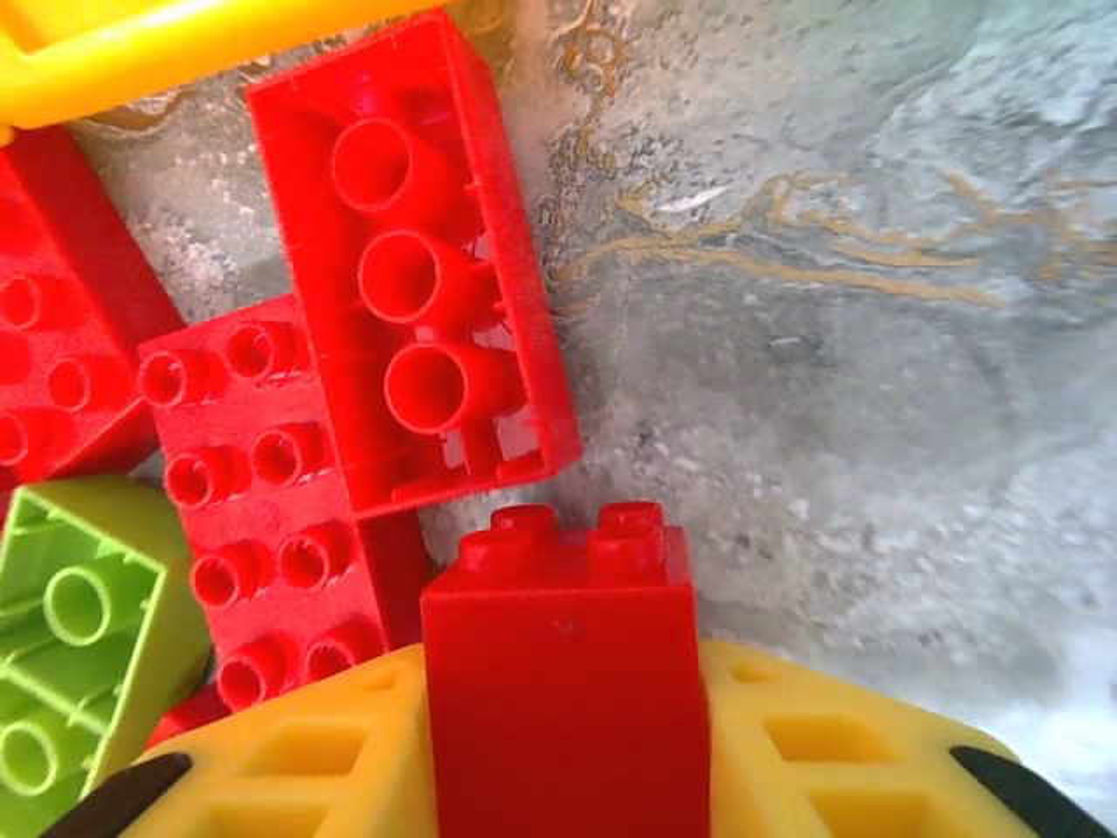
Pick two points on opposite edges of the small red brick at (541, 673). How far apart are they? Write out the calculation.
Actual size ≈ 3.0 cm
Edge pixels: (426, 677), (698, 668)
Size in the image = √((698 − 426)² + (677 − 668)²) = 272 px
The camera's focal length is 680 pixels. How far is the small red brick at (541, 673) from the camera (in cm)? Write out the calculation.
Depth = focal length × actual size ÷ size in the image = 680 × 3.0 ÷ 272 = 7.5 cm
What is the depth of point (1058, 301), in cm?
9.6
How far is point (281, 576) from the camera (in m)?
0.104
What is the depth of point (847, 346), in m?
0.103
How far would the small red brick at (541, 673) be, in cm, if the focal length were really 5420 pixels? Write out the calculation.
Depth = focal length × actual size ÷ size in the image = 5420 × 3.0 ÷ 272 = 59.8 cm
